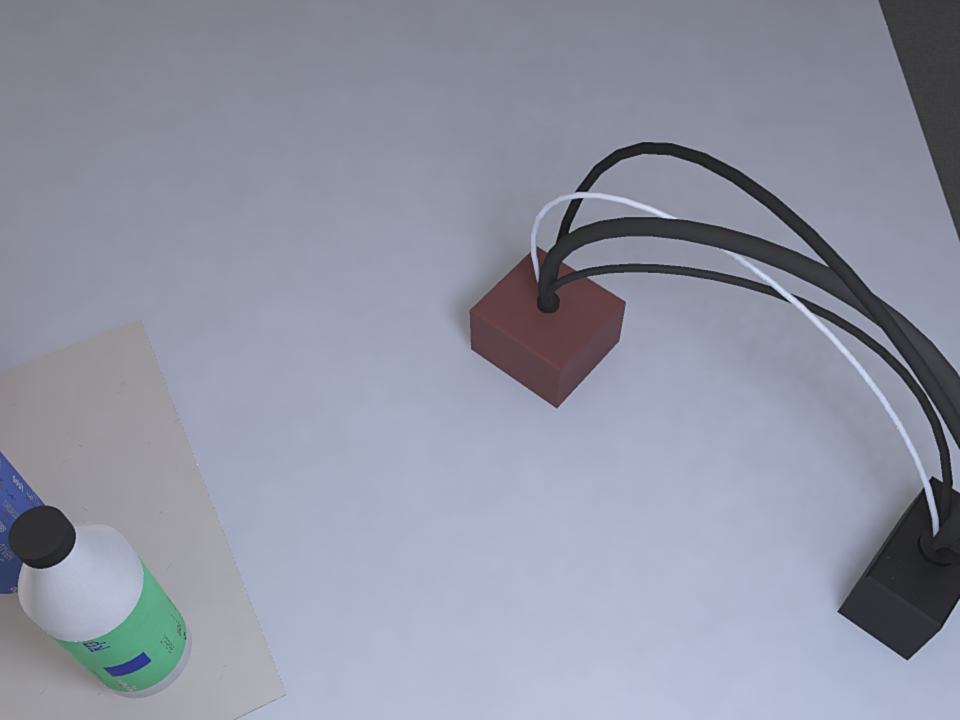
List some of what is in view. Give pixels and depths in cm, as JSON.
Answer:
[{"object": "bottle", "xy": [99, 602], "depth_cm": 56.6}]

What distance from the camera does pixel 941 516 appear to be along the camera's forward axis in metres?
0.652

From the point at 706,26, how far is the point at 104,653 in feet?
2.634

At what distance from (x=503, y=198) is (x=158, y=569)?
1.394 ft

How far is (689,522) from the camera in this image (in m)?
0.743

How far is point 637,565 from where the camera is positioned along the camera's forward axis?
0.726 m

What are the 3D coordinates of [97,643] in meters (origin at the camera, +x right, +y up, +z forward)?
(-0.217, -0.161, 0.589)

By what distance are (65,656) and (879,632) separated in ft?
1.777

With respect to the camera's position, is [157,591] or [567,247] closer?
[157,591]

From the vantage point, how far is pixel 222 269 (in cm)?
87.7

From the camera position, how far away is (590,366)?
0.803 metres

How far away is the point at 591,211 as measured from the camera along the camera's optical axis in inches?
35.69

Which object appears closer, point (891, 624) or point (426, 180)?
point (891, 624)

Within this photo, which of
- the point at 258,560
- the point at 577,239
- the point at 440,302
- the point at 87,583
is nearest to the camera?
the point at 87,583

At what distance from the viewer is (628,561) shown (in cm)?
72.8

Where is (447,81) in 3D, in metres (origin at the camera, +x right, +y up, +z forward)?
(-0.031, 0.269, 1.000)

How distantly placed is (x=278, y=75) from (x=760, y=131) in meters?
0.463

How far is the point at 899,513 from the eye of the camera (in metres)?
0.745
